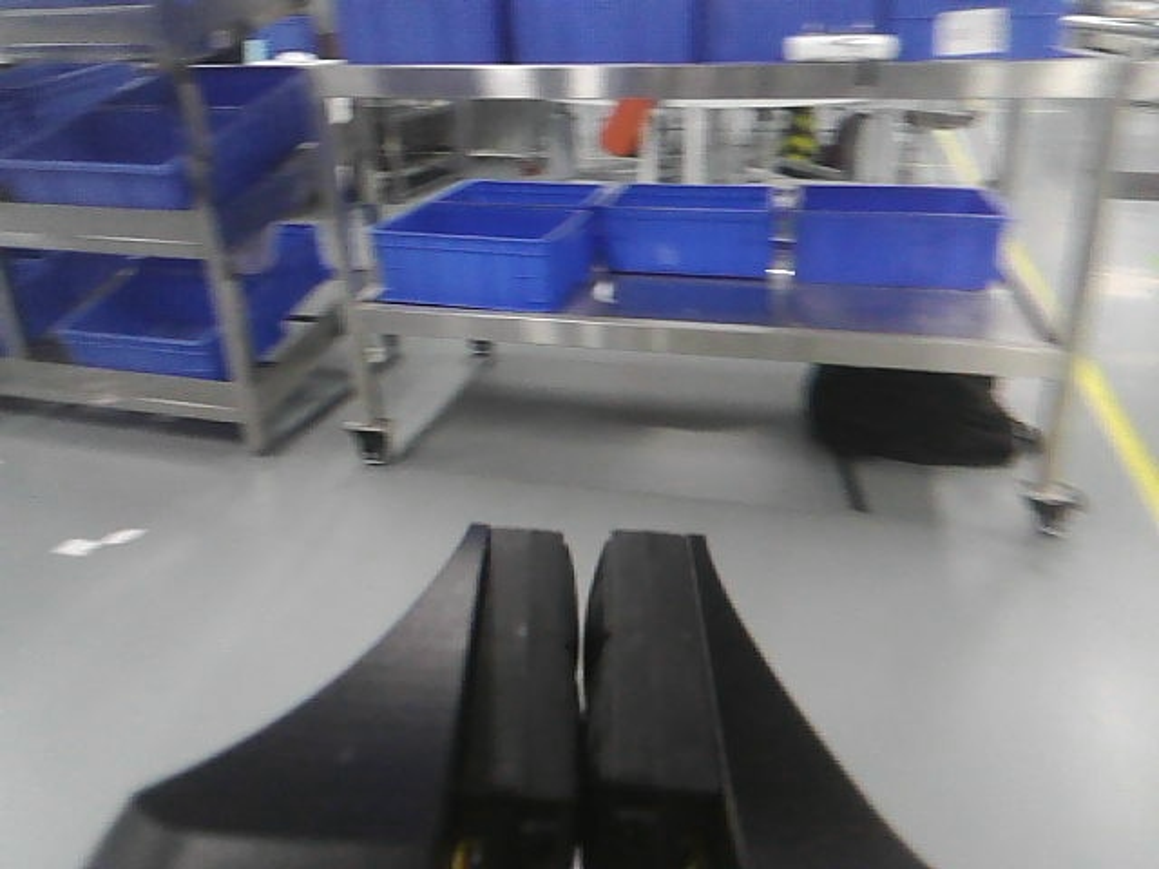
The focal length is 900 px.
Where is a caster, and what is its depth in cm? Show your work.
Pixel: (1053, 502)
Opposite edges: (1037, 525), (1065, 485)
Size in the image = √((1065 - 1037)² + (525 - 485)²) = 49 px
True size ≈ 9.6 cm
Distance from the camera = focal length × true size / size in the image = 900 × 9.6 / 49 = 176.3 cm
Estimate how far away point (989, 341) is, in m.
1.750
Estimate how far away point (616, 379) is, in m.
2.457
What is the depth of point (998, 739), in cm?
129.9
